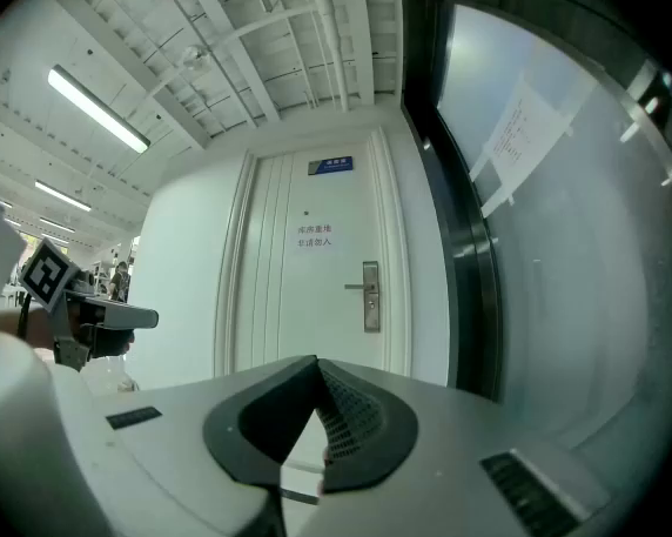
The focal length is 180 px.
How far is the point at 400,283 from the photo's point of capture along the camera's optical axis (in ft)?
2.620

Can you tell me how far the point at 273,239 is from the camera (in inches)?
38.86

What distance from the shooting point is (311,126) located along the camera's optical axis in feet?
3.797

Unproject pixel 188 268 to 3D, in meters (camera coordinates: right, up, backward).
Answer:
(-0.989, 0.003, -0.972)

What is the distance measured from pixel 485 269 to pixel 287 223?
40.89 inches

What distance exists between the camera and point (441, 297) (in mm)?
779

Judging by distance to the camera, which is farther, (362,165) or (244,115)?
(244,115)

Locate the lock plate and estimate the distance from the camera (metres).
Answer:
(369,297), 0.843 metres

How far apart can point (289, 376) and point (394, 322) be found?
770 mm

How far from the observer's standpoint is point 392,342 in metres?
0.747

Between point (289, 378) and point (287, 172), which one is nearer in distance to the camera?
point (289, 378)

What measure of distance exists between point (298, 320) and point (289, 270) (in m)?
0.266

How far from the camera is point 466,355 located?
24.88 inches

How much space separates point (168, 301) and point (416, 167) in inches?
74.02

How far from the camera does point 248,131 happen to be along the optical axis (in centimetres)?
126.2

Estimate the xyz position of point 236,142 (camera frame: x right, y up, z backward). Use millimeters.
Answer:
(-856, 1119, -1237)

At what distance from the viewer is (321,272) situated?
90.6cm

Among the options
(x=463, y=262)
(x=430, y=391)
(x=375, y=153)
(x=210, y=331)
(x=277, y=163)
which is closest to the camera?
(x=430, y=391)
